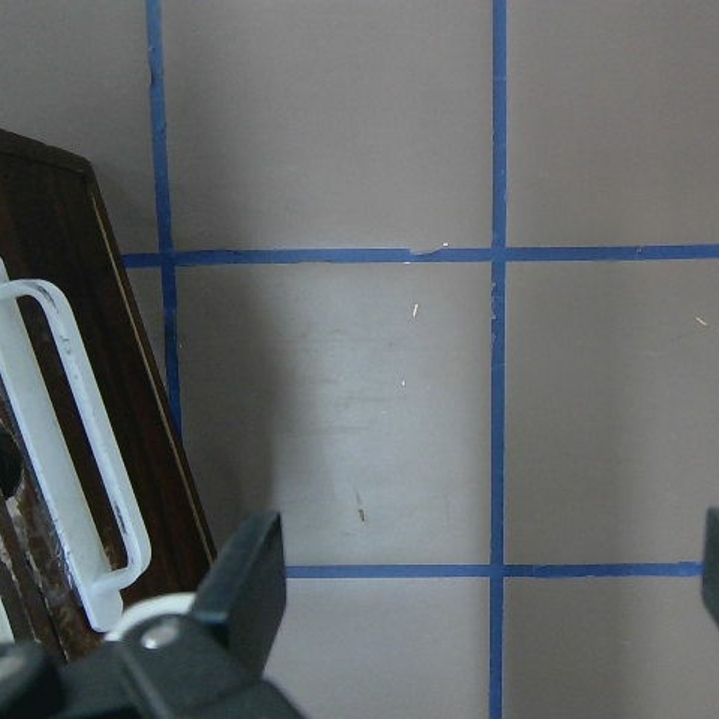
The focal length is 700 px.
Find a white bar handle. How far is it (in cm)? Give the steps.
Pixel: (98, 583)
Opposite edges: (14, 280), (121, 587)
Size in the image = √((121 − 14)² + (587 − 280)²) = 325 px
Physical size ≈ 16.2 cm
Depth = focal length × physical size ÷ size in the image = 700 × 16.2 ÷ 325 = 34.9 cm
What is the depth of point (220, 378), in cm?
50.8
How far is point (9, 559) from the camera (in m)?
0.309
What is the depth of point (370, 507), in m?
0.520
